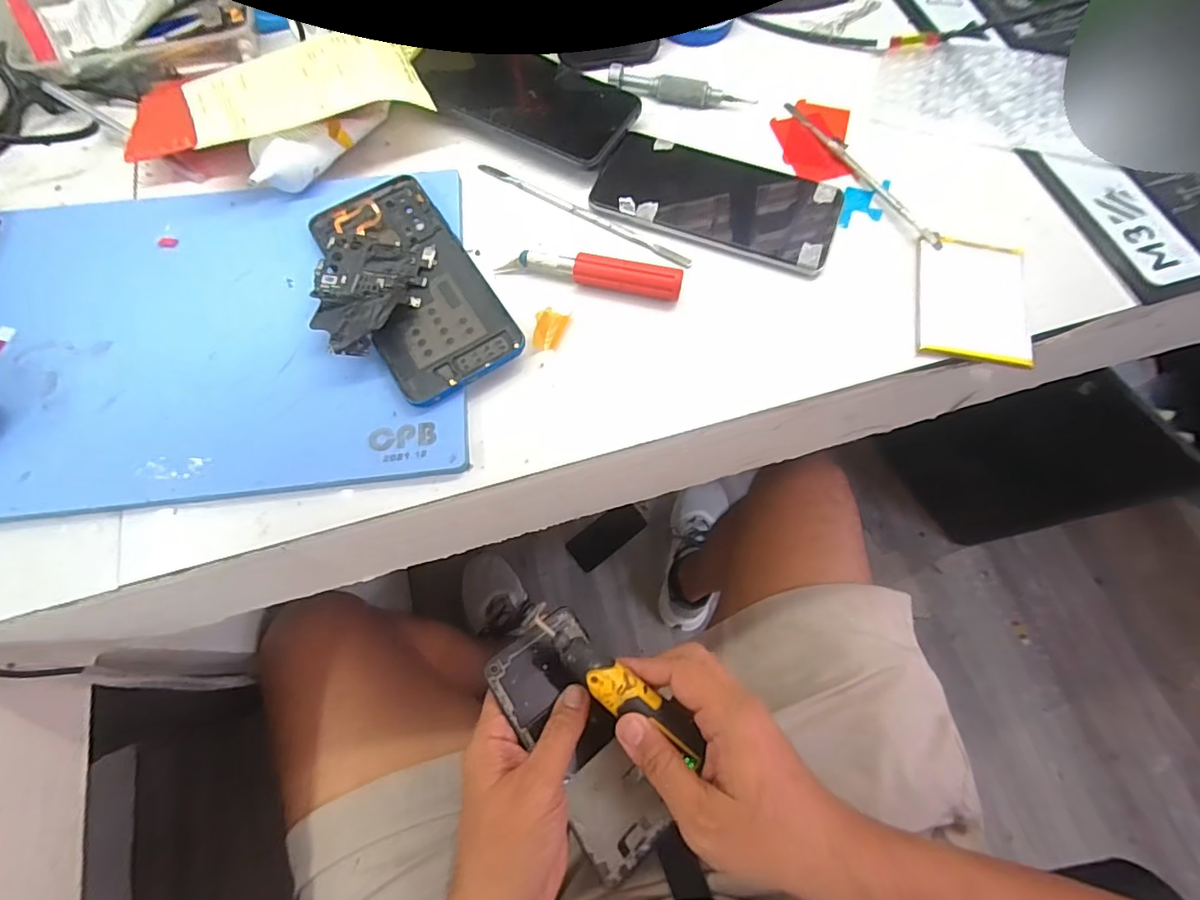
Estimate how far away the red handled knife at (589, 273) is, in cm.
33.8
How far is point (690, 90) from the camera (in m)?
0.39
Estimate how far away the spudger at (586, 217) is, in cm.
36.6
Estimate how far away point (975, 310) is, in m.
0.33
